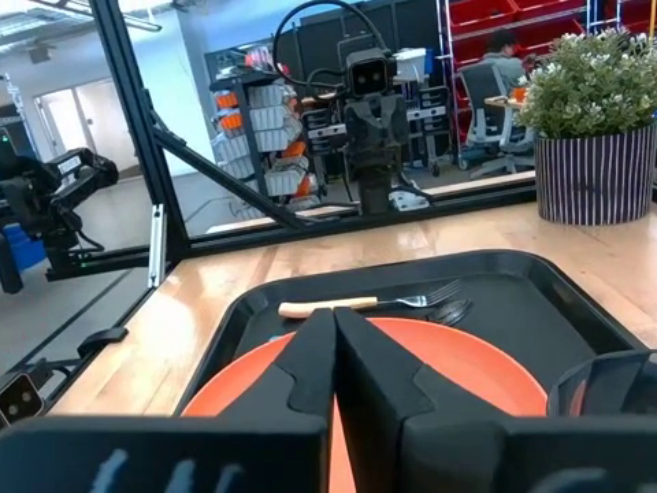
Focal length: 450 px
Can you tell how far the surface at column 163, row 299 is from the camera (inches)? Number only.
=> 24.3
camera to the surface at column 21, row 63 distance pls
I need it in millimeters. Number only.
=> 4126
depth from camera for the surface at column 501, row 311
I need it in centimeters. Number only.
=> 44.1
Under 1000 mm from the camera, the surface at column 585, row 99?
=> Yes.
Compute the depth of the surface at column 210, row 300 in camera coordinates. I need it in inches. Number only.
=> 22.9
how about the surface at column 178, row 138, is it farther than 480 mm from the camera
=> Yes.
